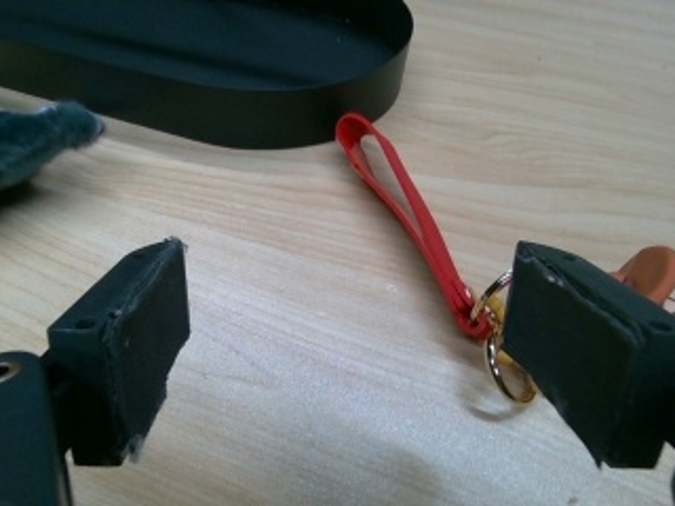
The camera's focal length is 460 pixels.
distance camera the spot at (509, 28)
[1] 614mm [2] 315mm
[2] 315mm
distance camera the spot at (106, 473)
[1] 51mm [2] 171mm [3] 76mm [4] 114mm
[4] 114mm
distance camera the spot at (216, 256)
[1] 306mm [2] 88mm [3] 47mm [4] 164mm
[4] 164mm
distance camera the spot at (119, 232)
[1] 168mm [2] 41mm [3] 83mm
[1] 168mm
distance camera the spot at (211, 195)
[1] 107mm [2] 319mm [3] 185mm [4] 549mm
[3] 185mm
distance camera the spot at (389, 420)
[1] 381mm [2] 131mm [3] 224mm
[2] 131mm
